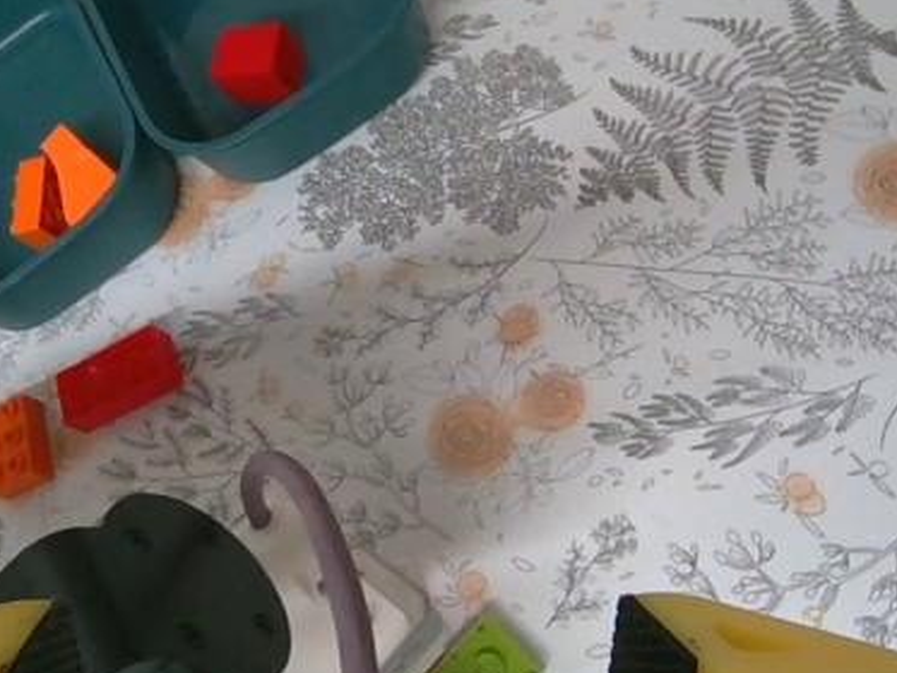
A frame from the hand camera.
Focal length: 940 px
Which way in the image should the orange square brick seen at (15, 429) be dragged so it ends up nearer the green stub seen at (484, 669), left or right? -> right
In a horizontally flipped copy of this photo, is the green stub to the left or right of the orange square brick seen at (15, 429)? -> left
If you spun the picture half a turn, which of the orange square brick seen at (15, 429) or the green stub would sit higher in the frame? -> the green stub
